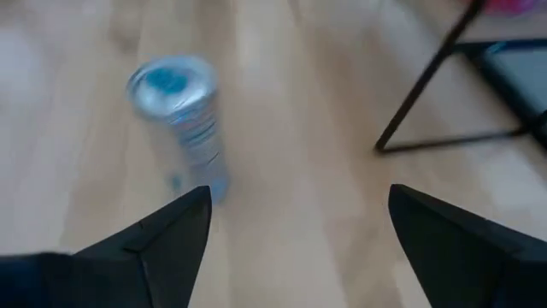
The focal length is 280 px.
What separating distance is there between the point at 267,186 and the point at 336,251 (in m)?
0.088

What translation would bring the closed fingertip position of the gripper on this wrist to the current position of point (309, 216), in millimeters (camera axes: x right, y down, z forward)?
(24, 41, 157)

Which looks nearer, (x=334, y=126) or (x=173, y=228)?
(x=173, y=228)

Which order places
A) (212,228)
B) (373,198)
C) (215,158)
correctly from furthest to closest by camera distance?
(373,198)
(212,228)
(215,158)

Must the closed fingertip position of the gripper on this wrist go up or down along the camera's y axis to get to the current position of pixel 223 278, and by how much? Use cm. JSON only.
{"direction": "down", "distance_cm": 8.6}

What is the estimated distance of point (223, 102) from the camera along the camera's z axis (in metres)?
0.334

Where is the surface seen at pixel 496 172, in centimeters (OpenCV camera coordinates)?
(24.9, 2.1, 30.9)

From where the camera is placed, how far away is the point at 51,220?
24.5 centimetres

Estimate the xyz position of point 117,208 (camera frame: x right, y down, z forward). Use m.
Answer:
(-0.144, 0.051, 0.256)

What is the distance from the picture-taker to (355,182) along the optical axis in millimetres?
289

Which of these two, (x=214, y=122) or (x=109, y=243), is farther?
(x=214, y=122)

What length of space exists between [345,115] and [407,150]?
80mm

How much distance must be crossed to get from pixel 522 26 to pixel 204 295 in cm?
31.2

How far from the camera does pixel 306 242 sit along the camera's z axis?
25.3 cm

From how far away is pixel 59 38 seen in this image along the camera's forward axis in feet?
1.225

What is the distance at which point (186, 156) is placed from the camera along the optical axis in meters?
0.199

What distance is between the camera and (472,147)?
32.5 centimetres

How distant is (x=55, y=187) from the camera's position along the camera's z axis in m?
0.262

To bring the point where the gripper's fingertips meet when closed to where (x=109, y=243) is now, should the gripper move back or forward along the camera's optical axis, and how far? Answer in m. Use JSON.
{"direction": "back", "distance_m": 0.045}

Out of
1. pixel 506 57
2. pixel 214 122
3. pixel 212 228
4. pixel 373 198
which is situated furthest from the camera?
pixel 506 57

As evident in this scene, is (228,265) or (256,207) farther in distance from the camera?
(256,207)

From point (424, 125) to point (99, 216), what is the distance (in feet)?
1.193

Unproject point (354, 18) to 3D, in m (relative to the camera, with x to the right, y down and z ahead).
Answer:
(0.131, -0.218, 0.449)

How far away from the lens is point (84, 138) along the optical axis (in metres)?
0.293

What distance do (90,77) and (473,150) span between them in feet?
1.532

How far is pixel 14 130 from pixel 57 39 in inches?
6.00

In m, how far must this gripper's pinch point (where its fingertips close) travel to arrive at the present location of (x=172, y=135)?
0.107
